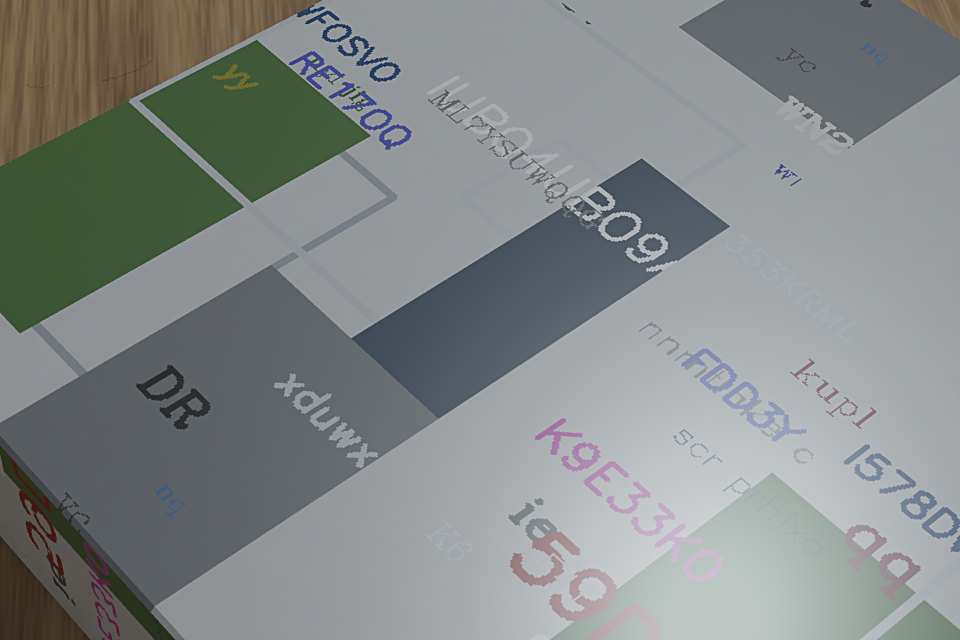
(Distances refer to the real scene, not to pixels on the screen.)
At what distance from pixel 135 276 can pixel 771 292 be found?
107 millimetres

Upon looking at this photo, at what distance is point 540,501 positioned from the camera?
1.014 ft

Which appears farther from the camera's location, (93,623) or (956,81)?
(956,81)

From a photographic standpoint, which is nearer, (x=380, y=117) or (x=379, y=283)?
(x=379, y=283)

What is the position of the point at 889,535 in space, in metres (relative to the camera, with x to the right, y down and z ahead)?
(0.063, 0.033, 0.307)

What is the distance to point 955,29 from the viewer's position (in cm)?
44.3

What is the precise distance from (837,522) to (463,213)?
0.285 feet

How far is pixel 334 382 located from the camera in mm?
323

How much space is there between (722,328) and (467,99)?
0.069 m

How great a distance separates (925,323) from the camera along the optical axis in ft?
1.104

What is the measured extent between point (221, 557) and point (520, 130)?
0.106 meters

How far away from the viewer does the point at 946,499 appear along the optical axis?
0.312 m

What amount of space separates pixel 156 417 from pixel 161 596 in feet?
0.111

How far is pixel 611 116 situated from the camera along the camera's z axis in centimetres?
36.8

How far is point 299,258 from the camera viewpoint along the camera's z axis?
1.119 ft

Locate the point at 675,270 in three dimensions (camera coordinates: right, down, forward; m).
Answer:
(0.033, -0.008, 0.343)

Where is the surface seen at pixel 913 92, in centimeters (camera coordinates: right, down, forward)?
(8.1, -4.3, 37.5)

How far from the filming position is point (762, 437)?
319 millimetres

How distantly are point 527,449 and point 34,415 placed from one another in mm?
78

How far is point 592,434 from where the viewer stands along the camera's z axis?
1.044ft
